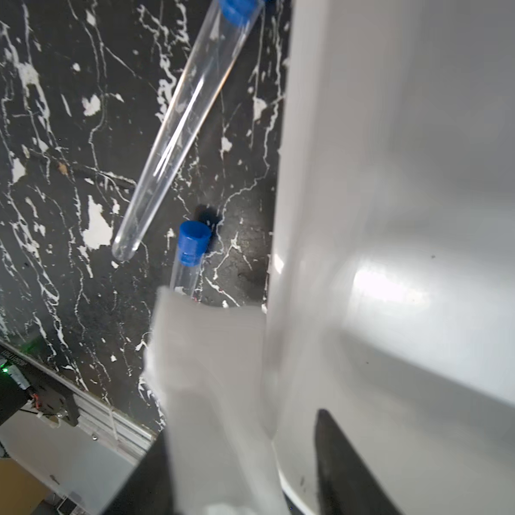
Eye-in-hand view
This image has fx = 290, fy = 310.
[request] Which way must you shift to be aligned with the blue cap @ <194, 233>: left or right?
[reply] left
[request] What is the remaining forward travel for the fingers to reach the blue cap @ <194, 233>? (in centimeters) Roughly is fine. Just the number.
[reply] 8
